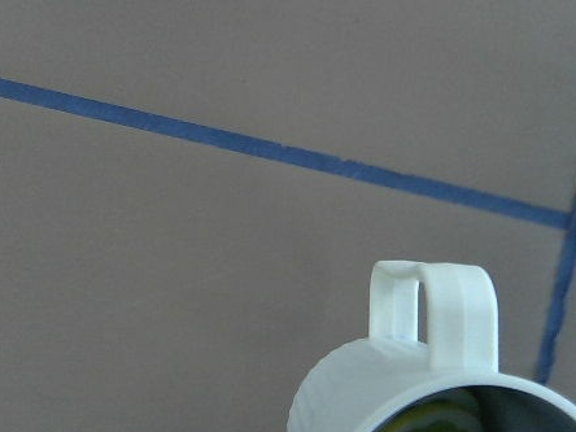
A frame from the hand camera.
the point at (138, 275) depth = 32.2 centimeters
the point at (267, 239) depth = 32.8 centimeters
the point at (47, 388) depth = 31.6 centimeters
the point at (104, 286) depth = 32.1 centimeters
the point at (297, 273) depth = 32.8 centimeters
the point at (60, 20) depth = 32.7 centimeters
